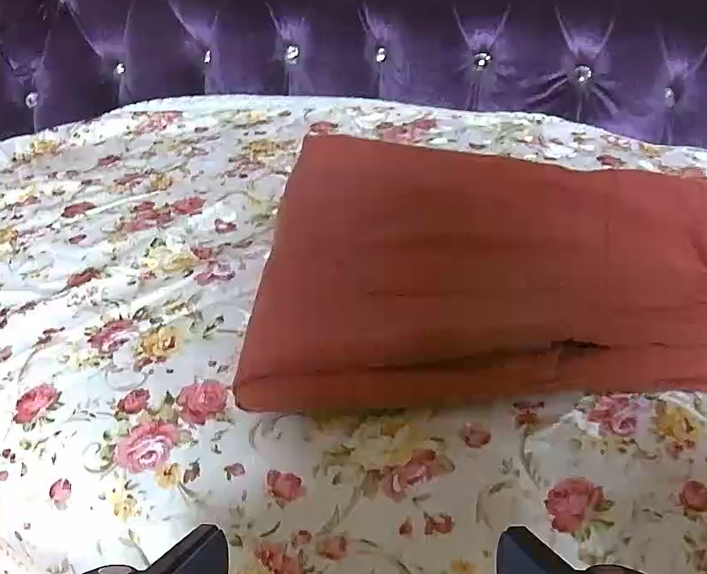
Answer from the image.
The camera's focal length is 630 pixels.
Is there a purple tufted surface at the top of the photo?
Yes, there is.

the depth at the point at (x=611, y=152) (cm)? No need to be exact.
52 cm

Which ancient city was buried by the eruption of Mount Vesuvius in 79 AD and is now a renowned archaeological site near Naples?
The ancient city was Pompeii.

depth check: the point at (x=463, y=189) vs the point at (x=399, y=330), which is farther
the point at (x=463, y=189)

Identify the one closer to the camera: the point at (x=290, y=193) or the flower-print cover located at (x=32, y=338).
the flower-print cover located at (x=32, y=338)

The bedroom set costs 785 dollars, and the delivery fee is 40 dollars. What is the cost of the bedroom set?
The bedroom set costs 785 dollars.

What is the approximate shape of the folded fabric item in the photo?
The folded fabric is roughly rectangular.

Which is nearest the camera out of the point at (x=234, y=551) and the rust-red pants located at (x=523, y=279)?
the point at (x=234, y=551)

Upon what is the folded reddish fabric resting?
On the flower-patterned bedding.

